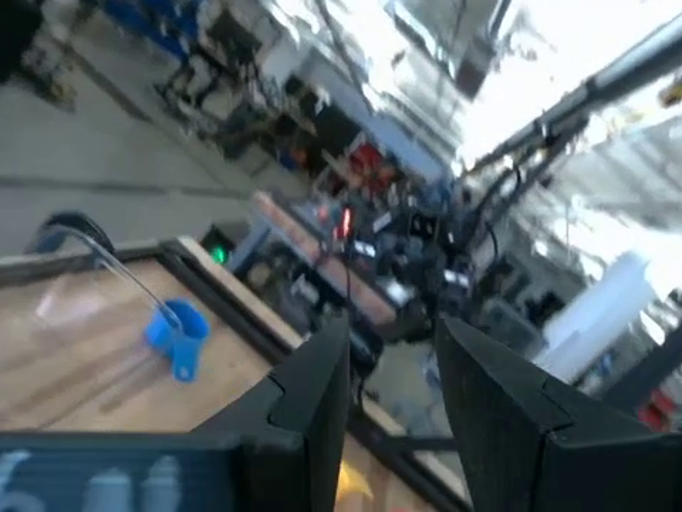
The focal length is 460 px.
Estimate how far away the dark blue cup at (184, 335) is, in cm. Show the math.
Physical size: about 7.0 cm
Endpoints: (162, 353), (205, 319)
Apparent size = sqrt((205 - 162)^2 + (353 - 319)^2) = 55 px
Depth = focal length * physical size / apparent size = 460 * 7.0 / 55 = 58.5 cm
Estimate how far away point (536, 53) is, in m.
3.287
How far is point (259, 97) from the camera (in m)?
4.379
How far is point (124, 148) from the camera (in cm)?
325.1
